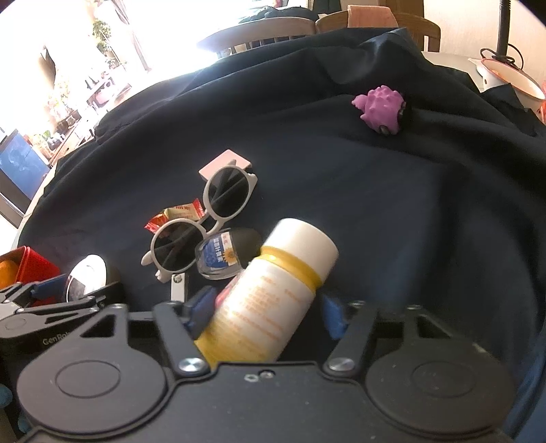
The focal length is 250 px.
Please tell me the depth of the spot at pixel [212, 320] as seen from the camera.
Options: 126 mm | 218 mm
126 mm
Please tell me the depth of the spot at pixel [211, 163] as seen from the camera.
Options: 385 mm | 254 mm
254 mm
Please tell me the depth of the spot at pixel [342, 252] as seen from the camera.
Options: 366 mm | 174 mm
174 mm
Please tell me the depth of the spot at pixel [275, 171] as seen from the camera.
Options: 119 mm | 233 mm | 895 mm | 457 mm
233 mm
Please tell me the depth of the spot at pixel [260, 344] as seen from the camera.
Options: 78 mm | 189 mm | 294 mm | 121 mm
121 mm
